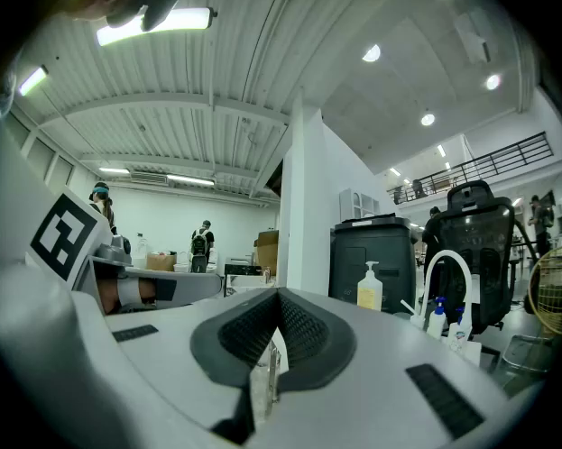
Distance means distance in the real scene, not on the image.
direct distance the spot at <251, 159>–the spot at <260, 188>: 0.97 metres.
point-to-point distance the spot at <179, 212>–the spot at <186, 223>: 0.42 metres.
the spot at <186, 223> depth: 3.74 metres.
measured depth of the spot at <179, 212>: 3.71 metres.
